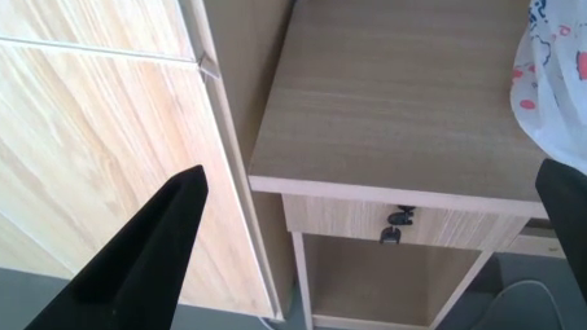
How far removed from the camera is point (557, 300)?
3.320 feet

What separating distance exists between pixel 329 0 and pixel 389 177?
32.2 centimetres

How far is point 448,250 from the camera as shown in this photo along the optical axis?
0.787 metres

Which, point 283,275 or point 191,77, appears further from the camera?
point 283,275

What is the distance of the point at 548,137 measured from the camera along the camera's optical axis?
410 millimetres

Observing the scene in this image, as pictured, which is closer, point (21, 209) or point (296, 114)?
point (296, 114)

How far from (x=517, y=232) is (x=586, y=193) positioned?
436 millimetres

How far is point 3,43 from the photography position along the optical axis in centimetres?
43.0

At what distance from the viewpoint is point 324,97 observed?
20.23 inches

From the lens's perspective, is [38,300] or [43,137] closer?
[43,137]

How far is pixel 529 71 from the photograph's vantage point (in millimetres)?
473

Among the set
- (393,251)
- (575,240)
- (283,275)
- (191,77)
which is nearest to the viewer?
(575,240)

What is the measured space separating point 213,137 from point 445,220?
0.911ft

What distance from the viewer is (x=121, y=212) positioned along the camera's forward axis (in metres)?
0.671

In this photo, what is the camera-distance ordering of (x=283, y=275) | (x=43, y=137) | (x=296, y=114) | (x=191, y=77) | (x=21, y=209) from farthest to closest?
(x=283, y=275) > (x=21, y=209) > (x=43, y=137) > (x=296, y=114) > (x=191, y=77)

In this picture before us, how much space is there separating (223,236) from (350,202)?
263 mm

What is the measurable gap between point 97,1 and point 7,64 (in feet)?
0.505

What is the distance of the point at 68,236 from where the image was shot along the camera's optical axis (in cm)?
79.5

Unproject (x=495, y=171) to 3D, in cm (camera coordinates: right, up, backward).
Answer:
(21.0, -0.7, -43.6)

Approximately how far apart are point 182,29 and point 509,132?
1.162 ft

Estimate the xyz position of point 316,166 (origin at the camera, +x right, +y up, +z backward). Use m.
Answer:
(0.024, -0.002, -0.453)

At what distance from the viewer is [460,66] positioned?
53.9cm

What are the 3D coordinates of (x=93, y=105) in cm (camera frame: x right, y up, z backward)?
(-20.7, 6.1, -47.3)
